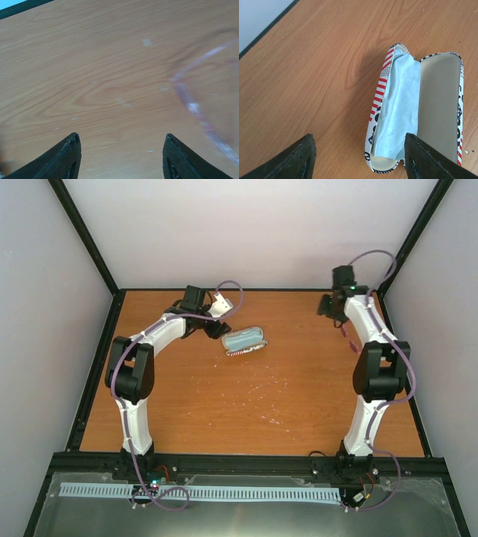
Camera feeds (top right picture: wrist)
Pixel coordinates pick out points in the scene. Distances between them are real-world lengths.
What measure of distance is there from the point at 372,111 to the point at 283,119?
5.46 inches

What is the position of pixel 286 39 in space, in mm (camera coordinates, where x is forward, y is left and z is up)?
(268, 131, 92)

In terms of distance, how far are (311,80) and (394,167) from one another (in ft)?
0.560

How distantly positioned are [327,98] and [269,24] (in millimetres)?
226

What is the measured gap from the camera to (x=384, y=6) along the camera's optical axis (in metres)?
0.273

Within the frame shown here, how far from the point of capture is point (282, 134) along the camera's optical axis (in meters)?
0.210

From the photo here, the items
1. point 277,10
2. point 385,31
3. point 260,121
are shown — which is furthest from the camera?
point 277,10

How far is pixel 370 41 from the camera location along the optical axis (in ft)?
0.820

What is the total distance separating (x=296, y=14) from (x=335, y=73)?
0.158 m

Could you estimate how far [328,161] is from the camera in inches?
7.57

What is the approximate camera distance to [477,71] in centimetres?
21.6

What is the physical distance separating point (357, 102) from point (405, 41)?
132 mm

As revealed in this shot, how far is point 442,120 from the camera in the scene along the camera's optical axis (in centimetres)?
16.6

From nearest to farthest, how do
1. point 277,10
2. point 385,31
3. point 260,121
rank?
point 260,121 < point 385,31 < point 277,10

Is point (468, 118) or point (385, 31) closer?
point (468, 118)

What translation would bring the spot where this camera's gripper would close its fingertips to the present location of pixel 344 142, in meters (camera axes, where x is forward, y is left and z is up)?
(0.103, 0.018, -0.036)

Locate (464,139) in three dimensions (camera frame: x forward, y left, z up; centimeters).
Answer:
(18.6, -13.9, -6.4)

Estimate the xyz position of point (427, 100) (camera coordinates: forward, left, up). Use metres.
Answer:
(0.190, -0.092, -0.014)

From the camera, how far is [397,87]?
18.4cm

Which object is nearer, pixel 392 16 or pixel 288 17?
pixel 392 16

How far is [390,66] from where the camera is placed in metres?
0.177

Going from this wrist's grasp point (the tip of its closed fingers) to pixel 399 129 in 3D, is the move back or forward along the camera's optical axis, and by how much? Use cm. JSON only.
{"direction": "forward", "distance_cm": 8.8}

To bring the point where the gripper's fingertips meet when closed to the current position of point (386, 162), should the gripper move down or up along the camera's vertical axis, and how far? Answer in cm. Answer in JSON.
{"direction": "down", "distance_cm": 5.0}

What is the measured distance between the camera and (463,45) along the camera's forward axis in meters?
0.232

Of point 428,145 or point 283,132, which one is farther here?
point 283,132

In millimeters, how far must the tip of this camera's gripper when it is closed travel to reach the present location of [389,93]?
96

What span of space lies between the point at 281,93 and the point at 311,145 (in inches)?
6.59
